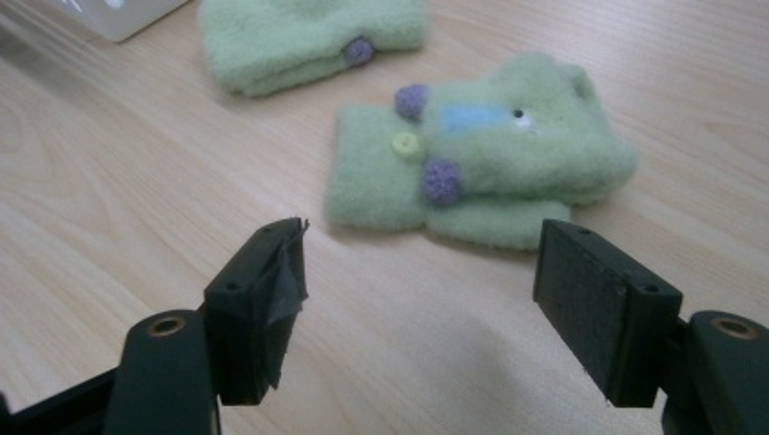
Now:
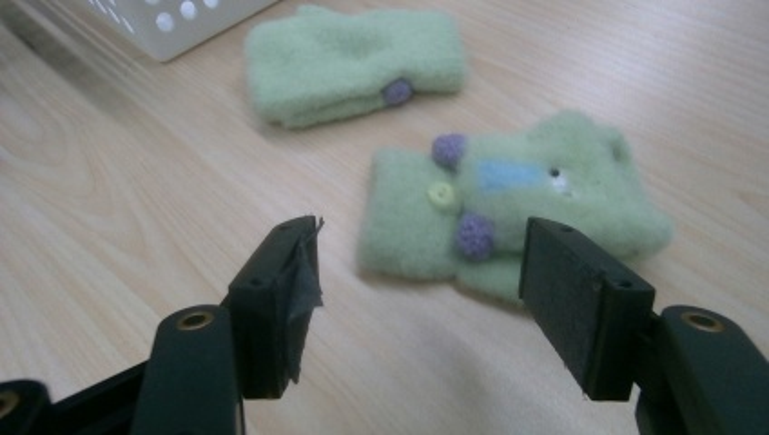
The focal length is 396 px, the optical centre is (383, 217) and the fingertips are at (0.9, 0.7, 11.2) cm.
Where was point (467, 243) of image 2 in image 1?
[432, 188]
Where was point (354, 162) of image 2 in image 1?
[318, 124]
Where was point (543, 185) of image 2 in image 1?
[506, 125]
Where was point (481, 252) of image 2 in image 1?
[448, 195]
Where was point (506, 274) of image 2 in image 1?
[476, 216]
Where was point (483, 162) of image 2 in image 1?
[445, 107]
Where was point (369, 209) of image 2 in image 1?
[333, 164]
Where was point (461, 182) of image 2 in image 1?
[424, 129]
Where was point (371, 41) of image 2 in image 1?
[327, 2]
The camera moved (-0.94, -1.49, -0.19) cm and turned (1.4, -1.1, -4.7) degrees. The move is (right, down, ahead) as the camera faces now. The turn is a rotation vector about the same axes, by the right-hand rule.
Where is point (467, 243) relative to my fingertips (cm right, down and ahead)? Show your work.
Same point in image 1: (432, 188)
Lens distortion: small
With the camera's turn undone = (432, 188) rotated by (-1.4, 1.1, 4.7) degrees = (441, 202)
Disparity in y = 202 - 243 = -41 px
Pixels from centre = 202 - 217 = -15 px
Depth = (focal length * move down - pixels from centre * move ahead) / disparity = (396 * (-1.49) - (-15) * (-0.19)) / (-41) = (-590.04 - 2.85) / (-41) = -592.89 / (-41) = 14.5 cm
Right of the camera = (x - centre x) * depth / focal length = (467 - 383) * 14.5 / 396 = 3.1 cm
Down from the camera = (y - centre y) * depth / focal length = (243 - 217) * 14.5 / 396 = 1.0 cm
From the fingertips = (right, down, depth) - fingertips = (3.1, 1.0, 14.5) - (0.9, 0.7, 11.2) = (2.2, 0.3, 3.3) cm
Between the fingers? no
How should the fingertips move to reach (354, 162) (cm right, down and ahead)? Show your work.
Same point in image 1: (318, 124)
Lens distortion: small
With the camera's turn undone = (318, 124) rotated by (-1.4, 1.1, 4.7) degrees = (333, 130)
Disparity in y = 130 - 162 = -32 px
Pixels from centre = 130 - 217 = -87 px
Depth = (focal length * move down - pixels from centre * move ahead) / disparity = (396 * (-1.49) - (-87) * (-0.19)) / (-32) = (-590.04 - 16.53) / (-32) = -606.57 / (-32) = 19.0 cm
Right of the camera = (x - centre x) * depth / focal length = (354 - 383) * 19.0 / 396 = -1.4 cm
Down from the camera = (y - centre y) * depth / focal length = (162 - 217) * 19.0 / 396 = -2.6 cm
From the fingertips = (right, down, depth) - fingertips = (-1.4, -2.6, 19.0) - (0.9, 0.7, 11.2) = (-2.3, -3.3, 7.8) cm
Between the fingers? no
